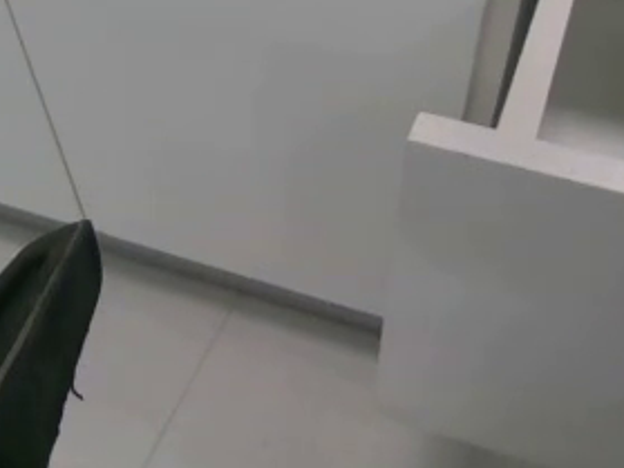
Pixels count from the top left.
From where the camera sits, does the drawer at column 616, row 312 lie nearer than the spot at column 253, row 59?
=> Yes
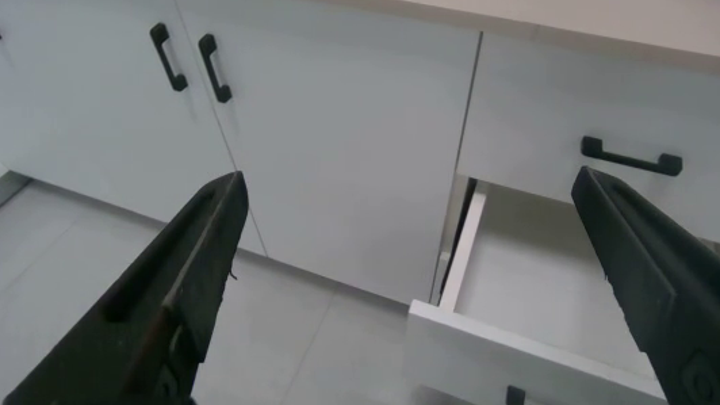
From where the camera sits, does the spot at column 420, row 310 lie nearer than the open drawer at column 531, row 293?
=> Yes
